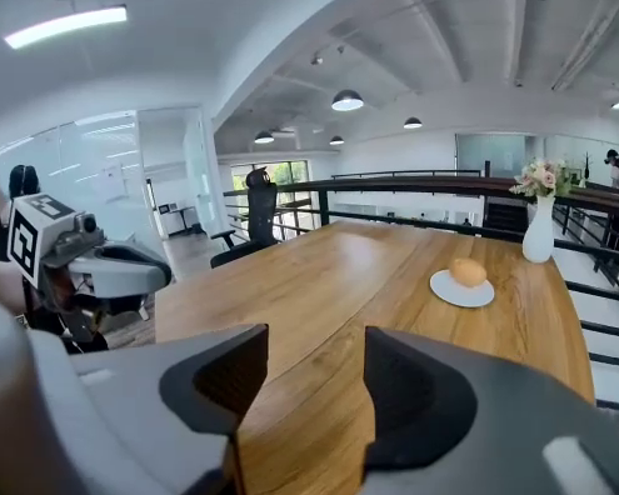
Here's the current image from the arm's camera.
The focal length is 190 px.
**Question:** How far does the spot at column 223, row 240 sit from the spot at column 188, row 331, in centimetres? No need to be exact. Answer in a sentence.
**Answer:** The segment joining the spot at column 188, row 331 and the spot at column 223, row 240 has a length of 281 centimeters.

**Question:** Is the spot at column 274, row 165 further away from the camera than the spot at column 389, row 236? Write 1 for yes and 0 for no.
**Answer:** 1

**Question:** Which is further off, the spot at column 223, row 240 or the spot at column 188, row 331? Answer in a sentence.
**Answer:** Of the spot at column 223, row 240 and the spot at column 188, row 331, the more distant from the viewpoint is the spot at column 223, row 240.

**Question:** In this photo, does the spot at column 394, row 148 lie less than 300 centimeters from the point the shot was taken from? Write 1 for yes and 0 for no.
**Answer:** 0

